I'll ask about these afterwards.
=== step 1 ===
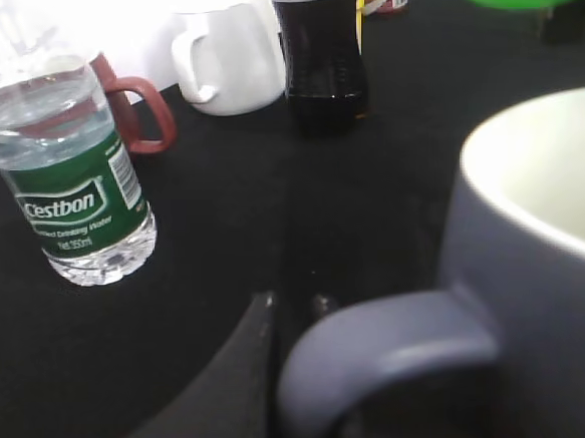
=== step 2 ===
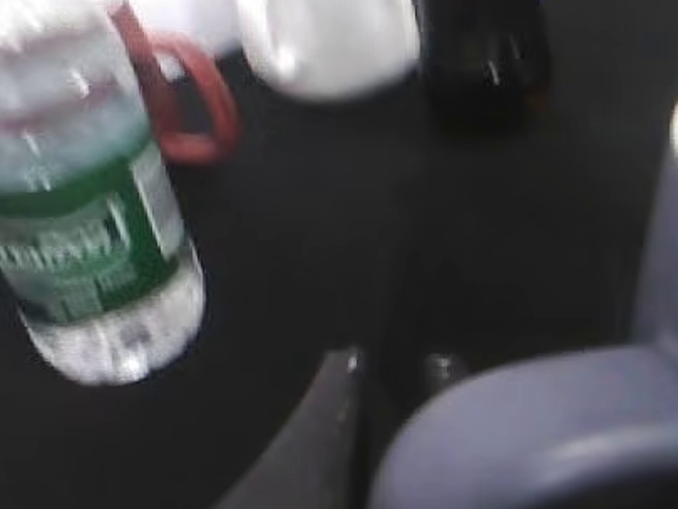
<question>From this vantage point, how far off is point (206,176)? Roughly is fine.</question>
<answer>approx. 38 centimetres</answer>
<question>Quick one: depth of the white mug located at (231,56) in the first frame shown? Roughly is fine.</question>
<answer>approx. 39 centimetres</answer>
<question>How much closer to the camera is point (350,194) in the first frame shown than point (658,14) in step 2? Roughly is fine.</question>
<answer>14 centimetres</answer>
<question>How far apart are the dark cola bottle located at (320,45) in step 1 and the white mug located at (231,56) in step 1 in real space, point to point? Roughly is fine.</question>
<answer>approx. 10 centimetres</answer>
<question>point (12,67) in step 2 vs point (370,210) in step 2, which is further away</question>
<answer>point (370,210) in step 2</answer>
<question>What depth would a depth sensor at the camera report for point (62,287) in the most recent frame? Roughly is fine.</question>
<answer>approx. 25 centimetres</answer>
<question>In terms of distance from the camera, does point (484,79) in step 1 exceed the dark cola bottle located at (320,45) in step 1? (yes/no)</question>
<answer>yes</answer>
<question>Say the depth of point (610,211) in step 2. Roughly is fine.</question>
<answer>approx. 30 centimetres</answer>
